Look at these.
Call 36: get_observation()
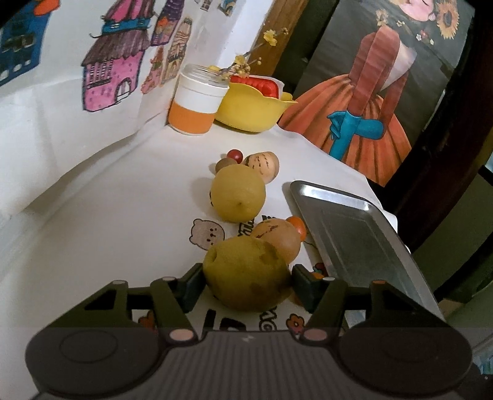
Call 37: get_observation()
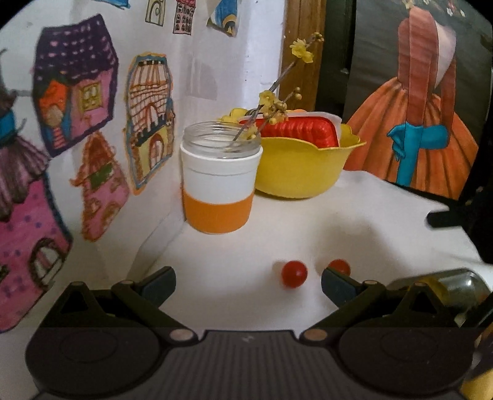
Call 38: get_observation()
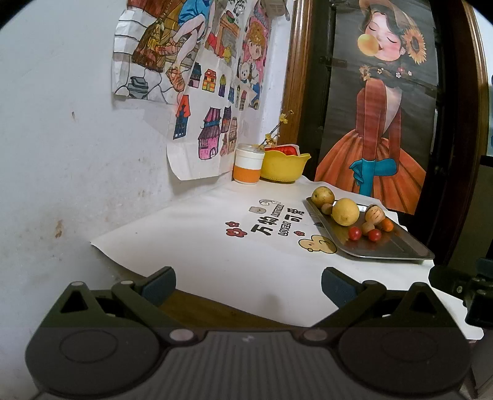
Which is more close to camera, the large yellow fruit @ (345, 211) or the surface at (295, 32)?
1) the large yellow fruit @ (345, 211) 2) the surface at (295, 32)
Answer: 1
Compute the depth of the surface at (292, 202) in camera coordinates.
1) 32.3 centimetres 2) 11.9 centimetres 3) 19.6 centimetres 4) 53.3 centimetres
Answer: 4
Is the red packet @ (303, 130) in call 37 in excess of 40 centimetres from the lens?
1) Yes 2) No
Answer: 2
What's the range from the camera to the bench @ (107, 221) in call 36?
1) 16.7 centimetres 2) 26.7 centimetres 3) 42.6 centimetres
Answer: 1
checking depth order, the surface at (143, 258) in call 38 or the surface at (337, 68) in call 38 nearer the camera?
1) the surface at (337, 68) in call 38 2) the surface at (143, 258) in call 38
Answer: 2
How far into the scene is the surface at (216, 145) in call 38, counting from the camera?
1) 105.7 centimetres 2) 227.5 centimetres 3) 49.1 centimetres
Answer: 3
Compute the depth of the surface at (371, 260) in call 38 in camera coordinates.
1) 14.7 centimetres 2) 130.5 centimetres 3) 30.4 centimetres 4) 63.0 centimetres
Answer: 3
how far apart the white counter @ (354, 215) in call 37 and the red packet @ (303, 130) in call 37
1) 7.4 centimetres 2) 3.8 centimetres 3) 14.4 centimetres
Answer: 3
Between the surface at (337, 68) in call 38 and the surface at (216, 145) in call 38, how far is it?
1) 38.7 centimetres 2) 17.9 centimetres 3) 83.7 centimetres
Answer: 3
